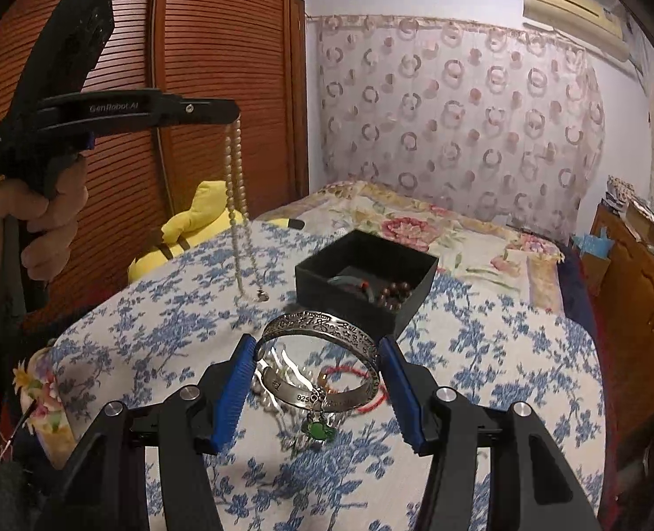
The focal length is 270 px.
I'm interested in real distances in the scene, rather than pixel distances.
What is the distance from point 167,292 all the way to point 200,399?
34.3cm

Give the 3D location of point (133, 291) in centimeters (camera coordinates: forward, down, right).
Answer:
(35.0, 3.9, -30.7)

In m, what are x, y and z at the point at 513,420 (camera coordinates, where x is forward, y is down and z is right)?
(0.055, 0.044, 0.055)

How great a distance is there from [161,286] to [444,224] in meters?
1.198

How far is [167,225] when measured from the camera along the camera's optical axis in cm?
59.1

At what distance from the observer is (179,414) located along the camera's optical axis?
2.41 inches

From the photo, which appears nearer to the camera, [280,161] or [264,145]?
[264,145]

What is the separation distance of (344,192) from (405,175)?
90.1cm

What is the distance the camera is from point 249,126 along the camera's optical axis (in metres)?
1.036

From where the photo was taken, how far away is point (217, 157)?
943mm

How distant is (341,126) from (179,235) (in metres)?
1.885

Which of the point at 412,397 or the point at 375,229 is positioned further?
the point at 375,229

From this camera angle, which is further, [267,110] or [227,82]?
[267,110]

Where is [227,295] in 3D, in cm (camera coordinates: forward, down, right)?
(34.8, 4.0, -13.4)

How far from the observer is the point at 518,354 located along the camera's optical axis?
0.827ft

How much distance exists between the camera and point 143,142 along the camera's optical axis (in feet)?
2.238

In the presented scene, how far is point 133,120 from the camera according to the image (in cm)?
9.5

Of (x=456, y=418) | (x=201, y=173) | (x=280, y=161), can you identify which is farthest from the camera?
(x=280, y=161)

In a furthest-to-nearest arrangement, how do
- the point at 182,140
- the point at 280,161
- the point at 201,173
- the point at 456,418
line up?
the point at 280,161, the point at 201,173, the point at 182,140, the point at 456,418

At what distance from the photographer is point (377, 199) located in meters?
1.391

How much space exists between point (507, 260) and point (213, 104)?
115.5 cm

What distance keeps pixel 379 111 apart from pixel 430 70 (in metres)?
0.541

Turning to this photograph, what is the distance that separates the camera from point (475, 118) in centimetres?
152.0
